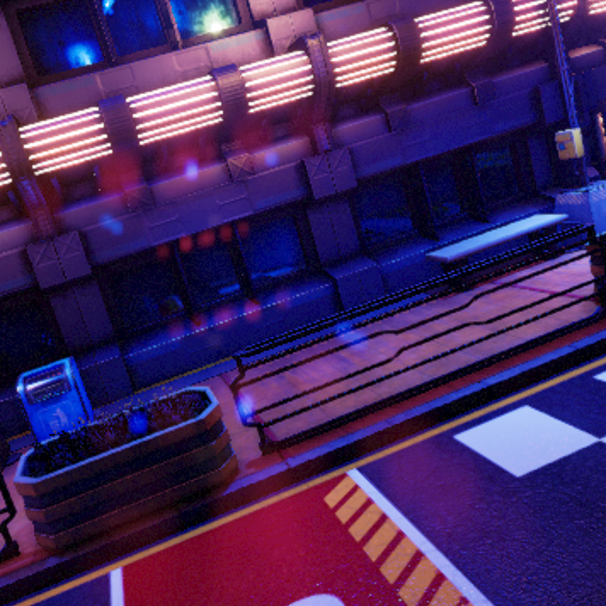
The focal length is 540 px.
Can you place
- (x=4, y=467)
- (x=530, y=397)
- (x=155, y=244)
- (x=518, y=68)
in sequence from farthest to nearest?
(x=518, y=68) > (x=155, y=244) > (x=4, y=467) > (x=530, y=397)

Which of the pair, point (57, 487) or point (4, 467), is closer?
point (57, 487)

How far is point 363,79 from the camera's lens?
9.34 metres

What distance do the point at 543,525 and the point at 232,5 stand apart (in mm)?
9215

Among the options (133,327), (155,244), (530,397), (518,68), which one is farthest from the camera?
(518,68)

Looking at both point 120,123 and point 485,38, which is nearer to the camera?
point 120,123

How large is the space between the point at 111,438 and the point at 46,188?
15.7 ft

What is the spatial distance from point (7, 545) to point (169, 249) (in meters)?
5.54

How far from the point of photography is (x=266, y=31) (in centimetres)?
920

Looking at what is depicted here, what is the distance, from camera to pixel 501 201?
12.2 m

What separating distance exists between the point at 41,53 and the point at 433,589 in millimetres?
9360

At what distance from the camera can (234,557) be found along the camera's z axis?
5.12m

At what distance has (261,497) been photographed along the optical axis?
5.92 metres

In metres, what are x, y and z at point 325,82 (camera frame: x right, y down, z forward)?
(0.32, -3.62, 8.88)

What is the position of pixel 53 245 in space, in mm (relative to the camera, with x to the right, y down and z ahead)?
(-4107, -937, 8360)

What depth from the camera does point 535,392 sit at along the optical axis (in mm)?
6760

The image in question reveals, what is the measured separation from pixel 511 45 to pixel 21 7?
8.80 metres

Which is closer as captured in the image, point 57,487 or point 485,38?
point 57,487

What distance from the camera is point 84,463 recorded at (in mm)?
5256

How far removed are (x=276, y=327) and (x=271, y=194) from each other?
2.43 meters

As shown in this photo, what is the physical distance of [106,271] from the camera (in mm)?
9362

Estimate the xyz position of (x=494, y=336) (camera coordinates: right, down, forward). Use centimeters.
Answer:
(227, 38, 719)

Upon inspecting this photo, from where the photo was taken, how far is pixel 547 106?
11322 millimetres
